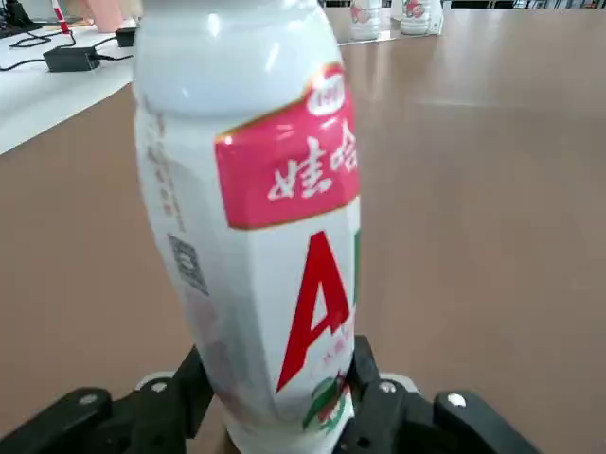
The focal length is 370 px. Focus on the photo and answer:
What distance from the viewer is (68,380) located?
0.198 m

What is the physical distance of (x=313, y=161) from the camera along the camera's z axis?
2.79 inches

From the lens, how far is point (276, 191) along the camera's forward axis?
70 millimetres

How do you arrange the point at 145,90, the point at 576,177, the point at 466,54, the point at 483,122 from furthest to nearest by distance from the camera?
the point at 466,54 > the point at 483,122 > the point at 576,177 > the point at 145,90

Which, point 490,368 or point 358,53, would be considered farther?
point 358,53

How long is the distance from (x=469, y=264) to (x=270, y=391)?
0.647 feet

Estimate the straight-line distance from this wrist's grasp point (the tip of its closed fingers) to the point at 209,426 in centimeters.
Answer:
6.2

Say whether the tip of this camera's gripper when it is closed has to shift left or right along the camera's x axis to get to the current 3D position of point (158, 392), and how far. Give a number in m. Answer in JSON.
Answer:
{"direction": "left", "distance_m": 0.033}

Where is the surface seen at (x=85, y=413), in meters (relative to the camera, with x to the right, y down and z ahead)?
(-0.057, 0.047, 0.094)

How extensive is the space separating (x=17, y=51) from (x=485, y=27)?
107.6 cm

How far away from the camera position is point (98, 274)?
26.0 centimetres

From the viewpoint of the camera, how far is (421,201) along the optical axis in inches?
12.37

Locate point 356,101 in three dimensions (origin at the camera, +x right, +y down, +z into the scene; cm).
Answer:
(7.1, -17.9, 50.1)

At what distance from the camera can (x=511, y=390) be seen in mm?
185

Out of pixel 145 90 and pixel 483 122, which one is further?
pixel 483 122

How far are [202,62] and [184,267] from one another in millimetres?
45

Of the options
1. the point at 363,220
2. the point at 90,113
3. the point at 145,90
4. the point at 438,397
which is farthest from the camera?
the point at 90,113

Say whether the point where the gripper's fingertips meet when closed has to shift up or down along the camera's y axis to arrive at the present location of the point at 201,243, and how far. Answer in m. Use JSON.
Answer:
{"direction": "up", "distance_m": 0.048}

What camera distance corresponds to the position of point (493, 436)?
8.5cm

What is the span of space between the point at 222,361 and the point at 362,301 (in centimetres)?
14.4

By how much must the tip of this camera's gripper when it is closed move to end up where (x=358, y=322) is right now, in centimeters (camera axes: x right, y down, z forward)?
(4.1, 0.3, 6.5)

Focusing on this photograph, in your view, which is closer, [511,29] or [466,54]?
[466,54]

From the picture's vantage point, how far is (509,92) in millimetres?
510

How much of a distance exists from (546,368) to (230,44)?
0.219 metres

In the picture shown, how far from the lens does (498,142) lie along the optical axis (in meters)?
0.394

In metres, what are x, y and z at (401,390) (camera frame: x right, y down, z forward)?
(0.028, 0.045, 0.104)

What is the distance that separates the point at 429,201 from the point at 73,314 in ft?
0.914
